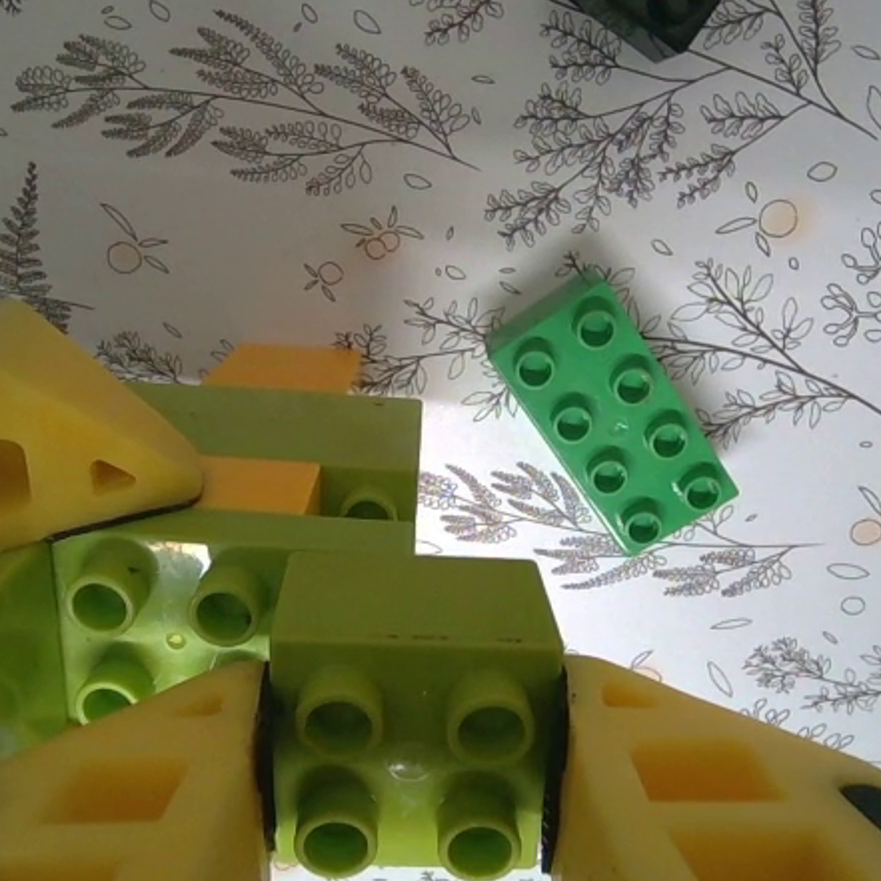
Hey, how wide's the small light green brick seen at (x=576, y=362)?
About 1.2 in
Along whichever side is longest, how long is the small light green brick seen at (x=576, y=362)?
About 2.5 in
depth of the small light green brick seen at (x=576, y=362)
About 7.0 in
